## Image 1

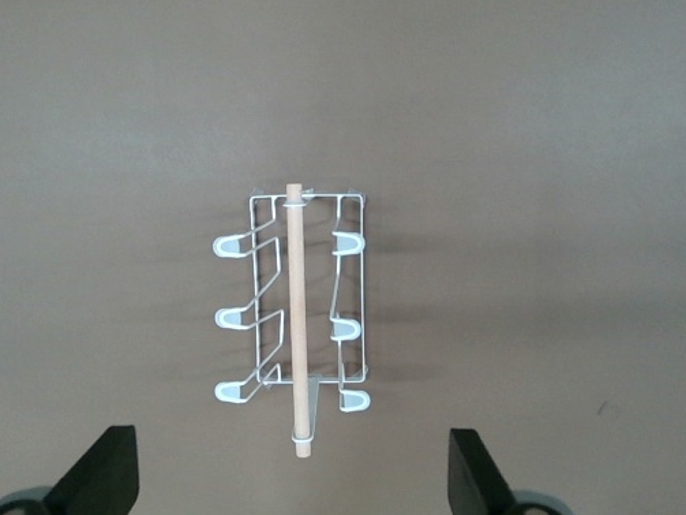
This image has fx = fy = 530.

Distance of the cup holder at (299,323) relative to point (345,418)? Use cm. 25.1 centimeters.
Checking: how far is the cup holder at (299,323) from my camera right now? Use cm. 46.7 centimeters.
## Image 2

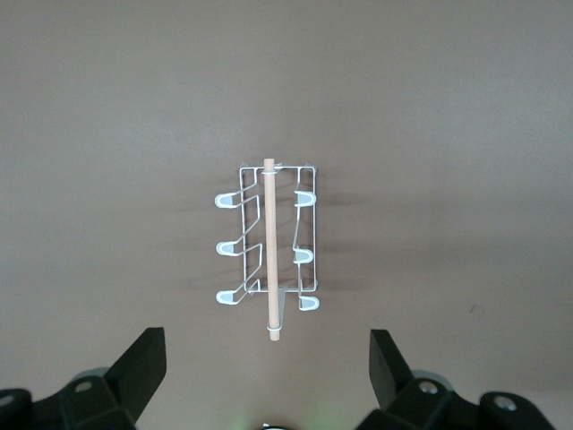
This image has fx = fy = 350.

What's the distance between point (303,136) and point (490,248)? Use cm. 39.6 centimeters.
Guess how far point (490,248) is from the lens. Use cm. 62.9 centimeters.
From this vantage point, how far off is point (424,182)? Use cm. 61.3 centimeters.
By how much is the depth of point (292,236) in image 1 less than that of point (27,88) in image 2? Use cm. 15.6 centimeters.
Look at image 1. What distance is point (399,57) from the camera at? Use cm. 60.4 centimeters.
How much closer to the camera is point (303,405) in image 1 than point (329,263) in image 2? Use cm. 16.6 centimeters.
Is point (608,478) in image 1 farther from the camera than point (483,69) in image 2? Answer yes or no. Yes.
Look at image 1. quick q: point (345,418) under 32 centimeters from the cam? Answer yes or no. No.
